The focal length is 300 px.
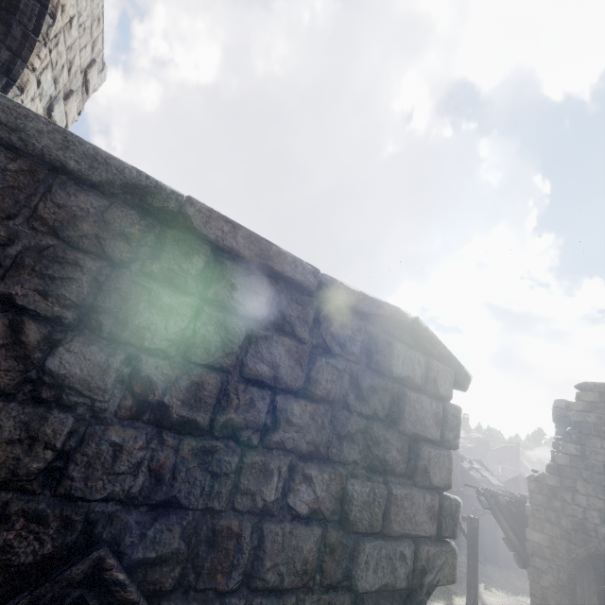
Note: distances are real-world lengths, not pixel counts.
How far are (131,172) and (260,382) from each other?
1.66m

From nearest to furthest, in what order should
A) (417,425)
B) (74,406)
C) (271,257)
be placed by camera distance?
(74,406) → (271,257) → (417,425)

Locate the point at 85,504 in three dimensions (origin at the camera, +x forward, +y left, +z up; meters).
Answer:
(1.58, 1.13, -1.06)

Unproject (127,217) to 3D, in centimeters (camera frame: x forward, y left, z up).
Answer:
(194, 112, 54)

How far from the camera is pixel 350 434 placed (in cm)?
258

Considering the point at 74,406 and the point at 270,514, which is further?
the point at 270,514

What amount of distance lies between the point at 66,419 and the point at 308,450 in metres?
1.58

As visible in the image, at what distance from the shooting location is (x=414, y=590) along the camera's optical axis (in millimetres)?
2615

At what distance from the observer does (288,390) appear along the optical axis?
2.34 m

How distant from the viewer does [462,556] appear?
1047 inches

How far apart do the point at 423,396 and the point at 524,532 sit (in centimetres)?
1623

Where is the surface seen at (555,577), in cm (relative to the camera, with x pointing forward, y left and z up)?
(1067, -892, -969)

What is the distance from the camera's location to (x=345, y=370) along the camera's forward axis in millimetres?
2682

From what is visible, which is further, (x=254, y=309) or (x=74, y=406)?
(x=254, y=309)

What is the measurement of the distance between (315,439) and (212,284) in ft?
4.73

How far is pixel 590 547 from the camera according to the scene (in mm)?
10305

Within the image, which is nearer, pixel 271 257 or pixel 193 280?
pixel 193 280

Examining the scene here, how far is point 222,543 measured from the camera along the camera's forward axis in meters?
1.90

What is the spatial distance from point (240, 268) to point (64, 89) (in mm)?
5947

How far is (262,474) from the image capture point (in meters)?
2.11

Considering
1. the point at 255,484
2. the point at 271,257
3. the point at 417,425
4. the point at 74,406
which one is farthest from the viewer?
the point at 417,425

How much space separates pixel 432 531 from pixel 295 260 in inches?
112

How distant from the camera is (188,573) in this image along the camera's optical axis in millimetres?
1772
